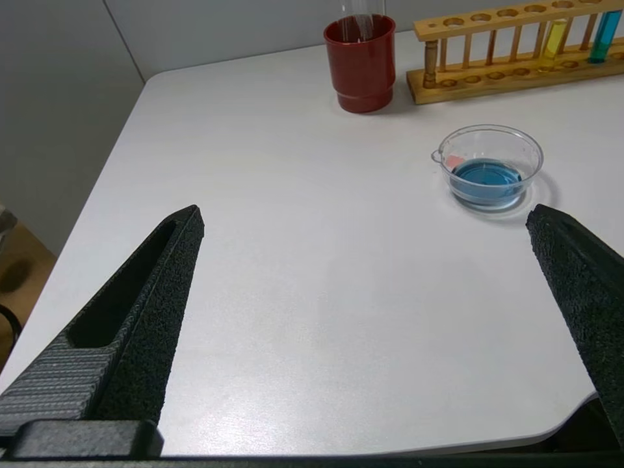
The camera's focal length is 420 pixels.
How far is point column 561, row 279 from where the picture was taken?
~10.3 centimeters
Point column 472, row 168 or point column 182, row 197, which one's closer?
point column 472, row 168
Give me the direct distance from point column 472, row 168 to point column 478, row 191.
~5.3 centimeters
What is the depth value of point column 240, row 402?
~29.1 centimeters
